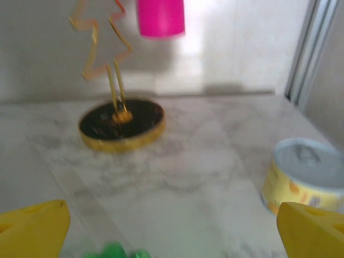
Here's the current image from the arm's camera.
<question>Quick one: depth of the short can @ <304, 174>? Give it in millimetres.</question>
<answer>202</answer>
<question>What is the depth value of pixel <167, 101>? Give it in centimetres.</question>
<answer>46.9</answer>
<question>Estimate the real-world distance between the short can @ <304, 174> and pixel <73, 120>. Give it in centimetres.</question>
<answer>39.6</answer>
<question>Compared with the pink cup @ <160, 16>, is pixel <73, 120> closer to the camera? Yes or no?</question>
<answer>No</answer>
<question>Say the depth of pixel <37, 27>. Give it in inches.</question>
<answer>16.5</answer>
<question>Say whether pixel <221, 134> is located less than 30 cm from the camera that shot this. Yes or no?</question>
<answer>No</answer>
